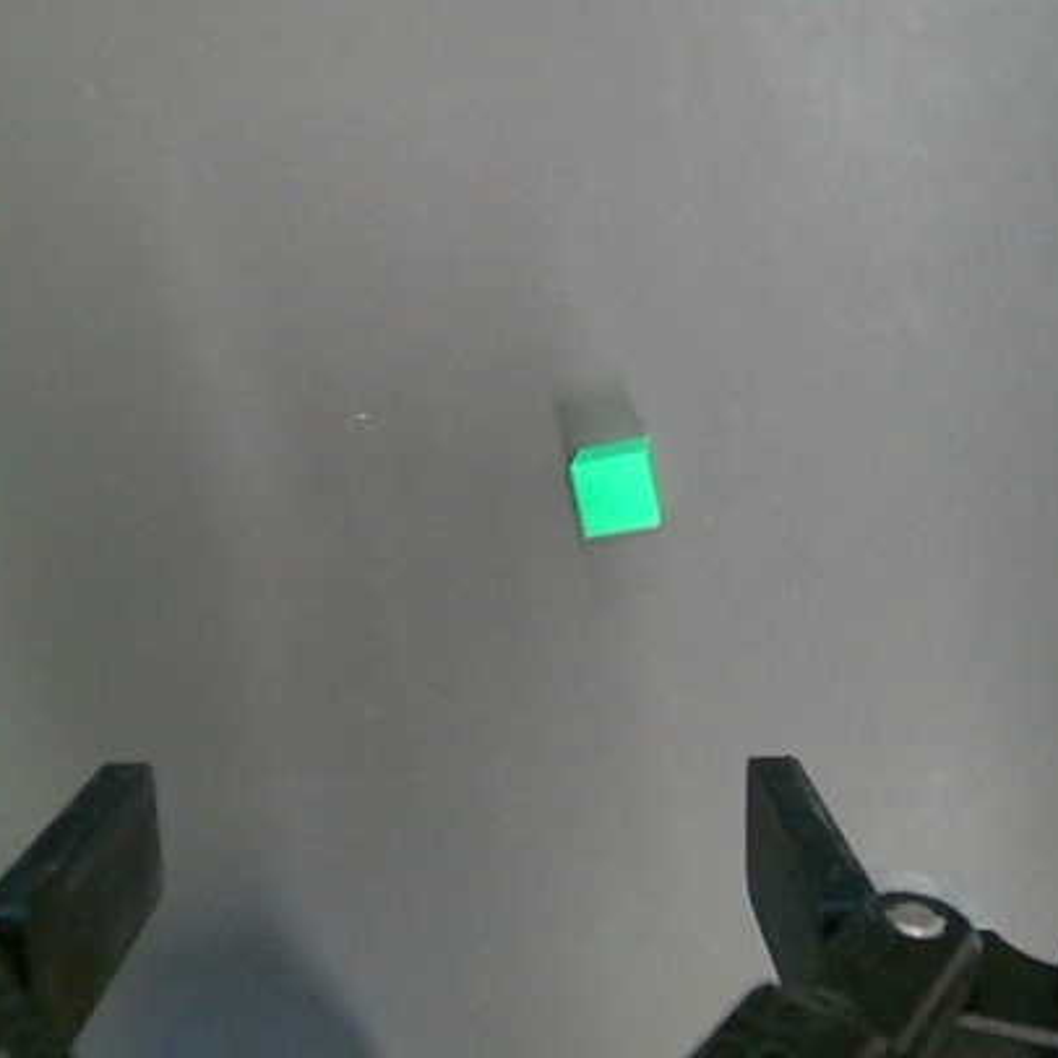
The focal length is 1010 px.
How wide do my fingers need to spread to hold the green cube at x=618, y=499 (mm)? 38mm.
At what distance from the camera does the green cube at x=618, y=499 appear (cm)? 45.9cm.
